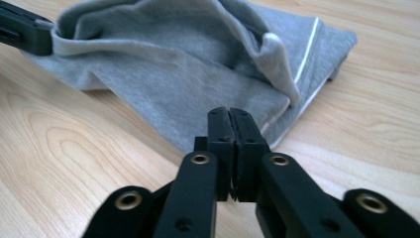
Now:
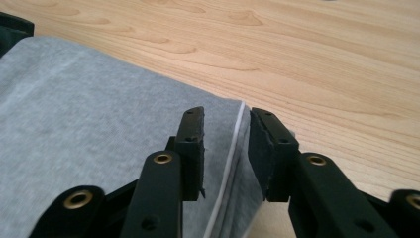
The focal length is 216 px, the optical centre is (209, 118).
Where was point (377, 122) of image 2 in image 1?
[396, 76]
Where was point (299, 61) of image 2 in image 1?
hidden
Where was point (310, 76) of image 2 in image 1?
hidden
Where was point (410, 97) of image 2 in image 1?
out of view
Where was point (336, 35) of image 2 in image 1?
[363, 15]
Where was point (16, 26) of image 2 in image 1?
moved
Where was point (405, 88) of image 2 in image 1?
out of view
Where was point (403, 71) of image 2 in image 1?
out of view
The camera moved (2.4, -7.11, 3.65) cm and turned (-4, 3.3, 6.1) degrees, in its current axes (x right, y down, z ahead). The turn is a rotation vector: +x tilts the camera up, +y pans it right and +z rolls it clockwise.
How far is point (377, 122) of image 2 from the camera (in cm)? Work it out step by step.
In image 1: (396, 76)
Lens distortion: small
Corrected for the turn = (396, 76) rotated by (4, -3.3, -6.1) degrees = (372, 44)
Disparity in y = 44 - 122 = -78 px
Pixels from centre = 44 - 118 = -74 px
Depth = (focal length × move down - pixels from centre × move ahead) / disparity = (216 × (-7.11) - (-74) × 3.65) / (-78) = (-1535.76 - (-270.1)) / (-78) = -1265.66 / (-78) = 16.2 cm
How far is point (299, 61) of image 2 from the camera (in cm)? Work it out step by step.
In image 1: hidden, so can't triangulate
Estimated depth ≈ 19.6 cm
